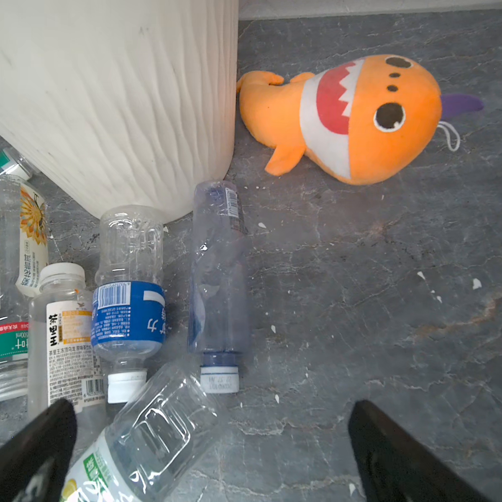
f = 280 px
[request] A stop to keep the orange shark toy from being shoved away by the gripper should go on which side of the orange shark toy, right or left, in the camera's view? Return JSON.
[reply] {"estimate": "right"}
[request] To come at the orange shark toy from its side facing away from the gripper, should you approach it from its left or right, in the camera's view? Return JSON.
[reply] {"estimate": "right"}
